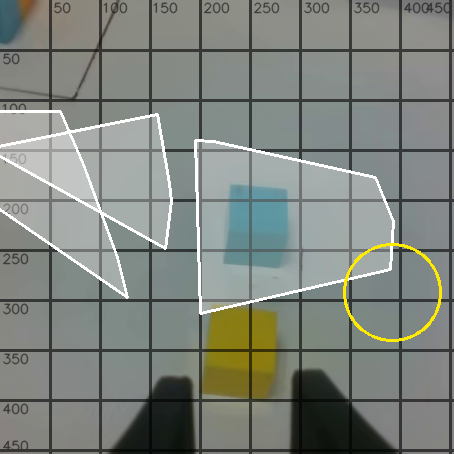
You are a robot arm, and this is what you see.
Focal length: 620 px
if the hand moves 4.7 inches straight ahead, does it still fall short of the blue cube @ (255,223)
yes
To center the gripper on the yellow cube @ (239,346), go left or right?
right
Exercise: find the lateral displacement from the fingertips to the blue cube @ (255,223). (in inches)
1.0 inches to the right
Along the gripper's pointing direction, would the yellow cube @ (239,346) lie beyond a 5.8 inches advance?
yes
